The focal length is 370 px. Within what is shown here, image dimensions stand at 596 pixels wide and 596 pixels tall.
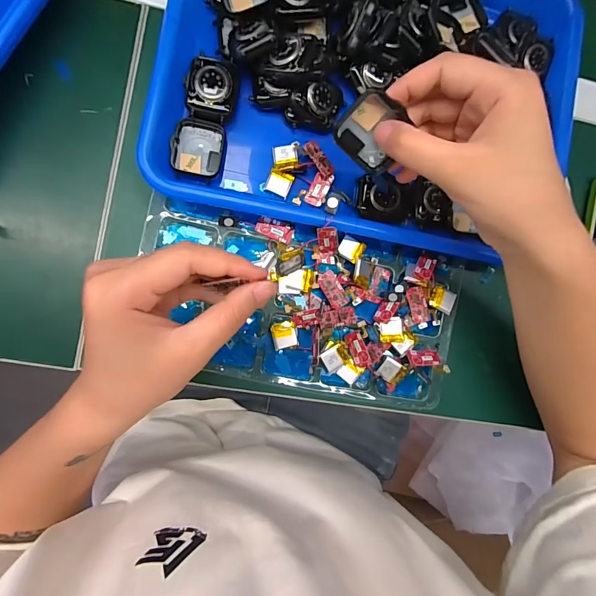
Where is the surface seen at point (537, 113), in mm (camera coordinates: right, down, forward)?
(121, -93, 184)

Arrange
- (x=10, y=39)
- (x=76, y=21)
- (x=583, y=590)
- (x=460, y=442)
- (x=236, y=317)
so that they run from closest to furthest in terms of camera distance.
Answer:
(x=236, y=317)
(x=583, y=590)
(x=10, y=39)
(x=76, y=21)
(x=460, y=442)

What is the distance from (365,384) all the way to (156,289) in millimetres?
198

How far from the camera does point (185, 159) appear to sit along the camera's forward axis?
0.27 m

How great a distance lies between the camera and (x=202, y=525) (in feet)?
0.73

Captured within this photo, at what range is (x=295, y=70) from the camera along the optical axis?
0.25 meters

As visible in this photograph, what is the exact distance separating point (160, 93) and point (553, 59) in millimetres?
327

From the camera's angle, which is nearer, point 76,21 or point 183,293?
point 183,293

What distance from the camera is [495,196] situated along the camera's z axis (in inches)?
7.44

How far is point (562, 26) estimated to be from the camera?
1.020ft

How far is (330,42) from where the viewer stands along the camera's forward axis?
28.6cm

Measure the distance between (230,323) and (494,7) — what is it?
361 mm

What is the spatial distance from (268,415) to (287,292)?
0.21 meters

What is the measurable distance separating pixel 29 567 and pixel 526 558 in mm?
300

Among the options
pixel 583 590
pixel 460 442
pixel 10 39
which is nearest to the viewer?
pixel 583 590

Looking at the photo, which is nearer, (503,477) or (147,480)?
(147,480)

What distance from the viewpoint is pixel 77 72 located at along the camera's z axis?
0.28m

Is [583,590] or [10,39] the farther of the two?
[10,39]

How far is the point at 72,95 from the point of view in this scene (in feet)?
0.93

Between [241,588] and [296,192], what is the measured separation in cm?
25.5

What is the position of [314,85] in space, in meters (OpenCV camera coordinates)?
(0.012, -0.156, 0.268)

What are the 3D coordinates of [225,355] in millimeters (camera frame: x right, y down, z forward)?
(-56, 44, 283)

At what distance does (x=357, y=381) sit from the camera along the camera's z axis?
1.004 ft
